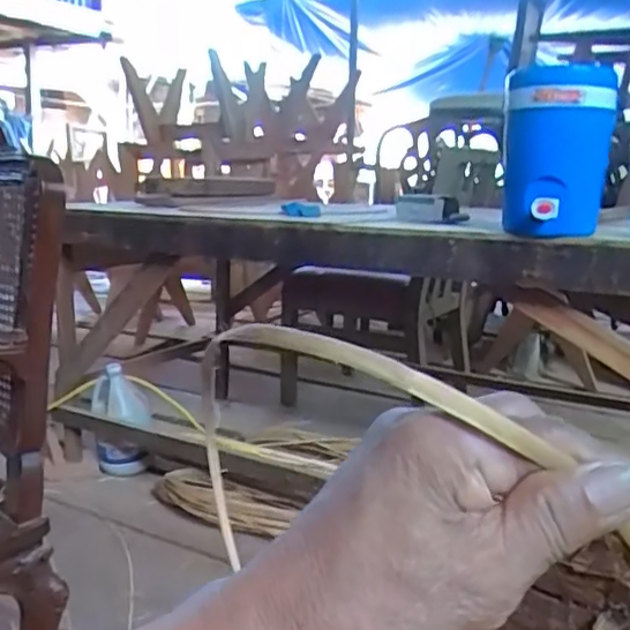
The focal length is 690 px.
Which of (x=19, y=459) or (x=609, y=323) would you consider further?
(x=609, y=323)

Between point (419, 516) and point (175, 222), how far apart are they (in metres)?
1.423

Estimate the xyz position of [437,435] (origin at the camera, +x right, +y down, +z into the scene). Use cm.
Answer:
(3.5, 3.4, 19.7)

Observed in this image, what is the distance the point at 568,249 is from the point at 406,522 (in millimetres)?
1075

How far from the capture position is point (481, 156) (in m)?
2.211

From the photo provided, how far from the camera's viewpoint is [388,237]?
4.414 ft

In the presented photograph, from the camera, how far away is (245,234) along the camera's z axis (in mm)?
1500

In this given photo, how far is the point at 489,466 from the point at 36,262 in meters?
0.790

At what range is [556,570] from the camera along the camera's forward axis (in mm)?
221

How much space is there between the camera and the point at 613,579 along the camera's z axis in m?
0.208

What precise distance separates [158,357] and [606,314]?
5.470 feet

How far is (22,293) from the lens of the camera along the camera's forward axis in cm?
84.1

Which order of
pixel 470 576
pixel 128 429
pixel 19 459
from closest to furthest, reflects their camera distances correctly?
1. pixel 470 576
2. pixel 19 459
3. pixel 128 429

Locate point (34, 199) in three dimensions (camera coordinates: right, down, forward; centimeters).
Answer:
(-33.8, -14.0, 83.3)

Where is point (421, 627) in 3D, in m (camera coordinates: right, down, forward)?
(0.028, 0.083, 0.184)

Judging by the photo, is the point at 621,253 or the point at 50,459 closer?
the point at 621,253

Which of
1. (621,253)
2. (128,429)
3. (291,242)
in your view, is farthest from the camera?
(128,429)

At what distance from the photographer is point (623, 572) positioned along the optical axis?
20.6cm

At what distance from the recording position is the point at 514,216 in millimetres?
1218

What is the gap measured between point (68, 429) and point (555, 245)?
1399 mm

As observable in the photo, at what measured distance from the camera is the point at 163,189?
2021 mm

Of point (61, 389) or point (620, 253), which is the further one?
point (61, 389)

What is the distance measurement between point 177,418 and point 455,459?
2183mm
